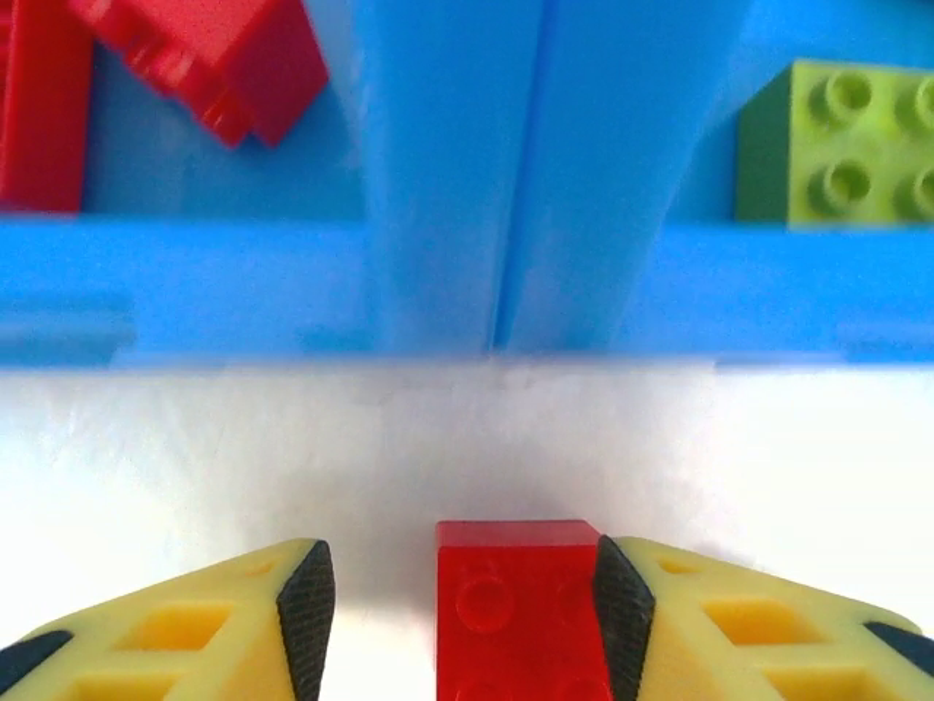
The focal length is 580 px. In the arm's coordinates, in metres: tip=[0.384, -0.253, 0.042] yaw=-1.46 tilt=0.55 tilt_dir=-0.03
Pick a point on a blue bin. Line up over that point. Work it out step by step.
Blue bin: at (438, 278)
Where the gripper would land: (461, 563)
Error right in the picture ≈ -0.007 m
Error up in the picture ≈ 0.039 m
Picture right, in the arm's axes = (cos(yaw), sin(yaw)) = (cos(-1.46), sin(-1.46)) = (0.111, -0.994)
Picture up, in the arm's axes = (-sin(yaw), cos(yaw)) = (0.994, 0.111)
Move = error right × picture right + error up × picture up = -0.007 × (0.111, -0.994) + 0.039 × (0.994, 0.111) = (0.038, 0.011) m
Goal = tip + move = (0.384, -0.253) + (0.038, 0.011) = (0.422, -0.242) m
Distance to move = √(0.038² + 0.011²) = 0.040 m
Lined up already (within 0.02 m)? 0.040 ≥ 0.02, so no
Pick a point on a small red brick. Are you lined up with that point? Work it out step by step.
Small red brick: at (518, 614)
Where the gripper would land: (461, 563)
Error right in the picture ≈ 0.009 m
Error up in the picture ≈ -0.008 m
Picture right, in the arm's axes = (cos(yaw), sin(yaw)) = (cos(-1.46), sin(-1.46)) = (0.111, -0.994)
Picture up, in the arm's axes = (-sin(yaw), cos(yaw)) = (0.994, 0.111)
Move = error right × picture right + error up × picture up = 0.009 × (0.111, -0.994) + (-0.008) × (0.994, 0.111) = (-0.007, -0.010) m
Goal = tip + move = (0.384, -0.253) + (-0.007, -0.010) = (0.377, -0.263) m
Distance to move = √((-0.007)² + (-0.010)²) = 0.012 m
Lined up (within 0.02 m)? 0.012 < 0.02, so yes
